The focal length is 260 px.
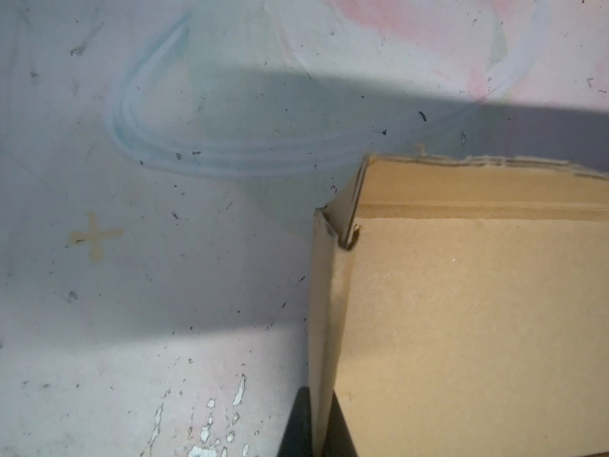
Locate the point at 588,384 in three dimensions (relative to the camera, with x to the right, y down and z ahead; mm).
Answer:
(203, 104, 168)

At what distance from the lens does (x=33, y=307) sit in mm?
128

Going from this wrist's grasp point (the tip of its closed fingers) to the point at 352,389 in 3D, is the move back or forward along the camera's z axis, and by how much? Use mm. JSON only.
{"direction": "forward", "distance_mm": 55}

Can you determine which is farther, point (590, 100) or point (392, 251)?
point (590, 100)

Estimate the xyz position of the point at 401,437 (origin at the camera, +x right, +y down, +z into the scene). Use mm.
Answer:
(62, 123, 151)

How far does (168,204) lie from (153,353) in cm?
7.3

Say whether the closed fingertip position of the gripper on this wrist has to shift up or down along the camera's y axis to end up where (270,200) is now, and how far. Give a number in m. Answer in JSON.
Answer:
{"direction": "up", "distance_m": 0.070}

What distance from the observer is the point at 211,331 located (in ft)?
0.45

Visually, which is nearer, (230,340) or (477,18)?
(230,340)

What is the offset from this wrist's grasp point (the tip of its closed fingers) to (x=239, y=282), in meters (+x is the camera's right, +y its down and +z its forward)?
(-0.039, -0.028, 0.049)

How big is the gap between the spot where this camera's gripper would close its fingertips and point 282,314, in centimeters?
5.5

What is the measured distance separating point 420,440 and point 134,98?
0.25 m

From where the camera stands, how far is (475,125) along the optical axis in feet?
0.53

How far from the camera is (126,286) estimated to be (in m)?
0.13

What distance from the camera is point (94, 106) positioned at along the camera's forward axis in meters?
0.14

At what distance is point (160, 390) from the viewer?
13.4 cm

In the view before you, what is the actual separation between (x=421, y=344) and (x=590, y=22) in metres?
0.24

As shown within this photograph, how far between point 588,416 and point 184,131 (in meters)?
0.32

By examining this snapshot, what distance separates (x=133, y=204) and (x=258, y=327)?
8.8cm

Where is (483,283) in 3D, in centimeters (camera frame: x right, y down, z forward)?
(11.3, 3.3, 15.4)

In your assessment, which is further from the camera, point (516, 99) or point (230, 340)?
point (516, 99)

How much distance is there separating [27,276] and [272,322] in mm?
120

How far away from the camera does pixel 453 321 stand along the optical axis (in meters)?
0.15

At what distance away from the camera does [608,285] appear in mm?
164

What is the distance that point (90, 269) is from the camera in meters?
0.13
